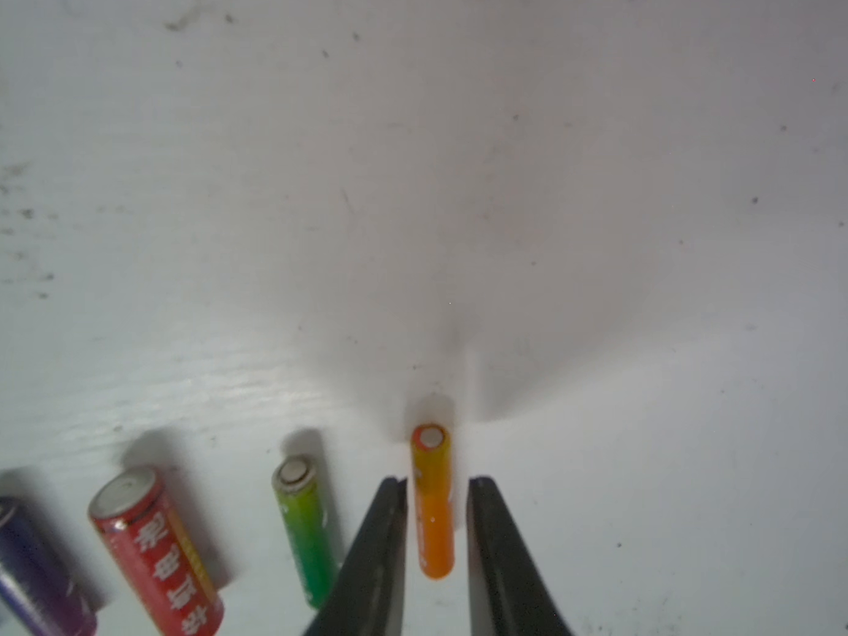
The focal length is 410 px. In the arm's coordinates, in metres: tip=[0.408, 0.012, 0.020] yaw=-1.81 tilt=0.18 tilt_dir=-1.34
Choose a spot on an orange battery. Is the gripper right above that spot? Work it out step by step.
Orange battery: pixel (433, 505)
Spot straight below the gripper: (425, 485)
Gap right in the image ≈ 0.003 m
Gap up in the image ≈ -0.007 m
Image right, in the arm's axes = (cos(yaw), sin(yaw)) = (cos(-1.81), sin(-1.81)) = (-0.237, -0.972)
Image up, in the arm's axes = (-sin(yaw), cos(yaw)) = (0.972, -0.237)
Move = gap right × image right + gap up × image up = 0.003 × (-0.237, -0.972) + (-0.007) × (0.972, -0.237) = (-0.008, -0.001) m
Goal = tip + move = (0.408, 0.012) + (-0.008, -0.001) = (0.400, 0.011) m
Length of the move = √((-0.008)² + (-0.001)²) = 0.008 m
Lined up (within 0.02 m)? 0.008 < 0.02, so yes
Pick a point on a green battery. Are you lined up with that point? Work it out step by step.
Green battery: pixel (305, 527)
Spot straight below the gripper: (425, 485)
Gap right in the image ≈ -0.029 m
Gap up in the image ≈ -0.008 m
Image right, in the arm's axes = (cos(yaw), sin(yaw)) = (cos(-1.81), sin(-1.81)) = (-0.237, -0.972)
Image up, in the arm's axes = (-sin(yaw), cos(yaw)) = (0.972, -0.237)
Move = gap right × image right + gap up × image up = -0.029 × (-0.237, -0.972) + (-0.008) × (0.972, -0.237) = (-0.001, 0.030) m
Goal = tip + move = (0.408, 0.012) + (-0.001, 0.030) = (0.407, 0.042) m
Length of the move = √((-0.001)² + 0.030²) = 0.030 m
Lined up (within 0.02 m)? 0.030 ≥ 0.02, so no
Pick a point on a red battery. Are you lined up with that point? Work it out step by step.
Red battery: pixel (157, 551)
Spot straight below the gripper: (425, 485)
Gap right in the image ≈ -0.060 m
Gap up in the image ≈ -0.007 m
Image right, in the arm's axes = (cos(yaw), sin(yaw)) = (cos(-1.81), sin(-1.81)) = (-0.237, -0.972)
Image up, in the arm's axes = (-sin(yaw), cos(yaw)) = (0.972, -0.237)
Move = gap right × image right + gap up × image up = -0.060 × (-0.237, -0.972) + (-0.007) × (0.972, -0.237) = (0.007, 0.060) m
Goal = tip + move = (0.408, 0.012) + (0.007, 0.060) = (0.415, 0.072) m
Length of the move = √(0.007² + 0.060²) = 0.060 m
Lined up (within 0.02 m)? 0.060 ≥ 0.02, so no
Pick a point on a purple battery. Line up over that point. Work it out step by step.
Purple battery: pixel (22, 570)
Spot straight below the gripper: (425, 485)
Gap right in the image ≈ -0.091 m
Gap up in the image ≈ -0.012 m
Image right, in the arm's axes = (cos(yaw), sin(yaw)) = (cos(-1.81), sin(-1.81)) = (-0.237, -0.972)
Image up, in the arm's axes = (-sin(yaw), cos(yaw)) = (0.972, -0.237)
Move = gap right × image right + gap up × image up = -0.091 × (-0.237, -0.972) + (-0.012) × (0.972, -0.237) = (0.010, 0.091) m
Goal = tip + move = (0.408, 0.012) + (0.010, 0.091) = (0.418, 0.103) m
Length of the move = √(0.010² + 0.091²) = 0.092 m
Lined up before the move (within 0.02 m)? 0.092 ≥ 0.02, so no
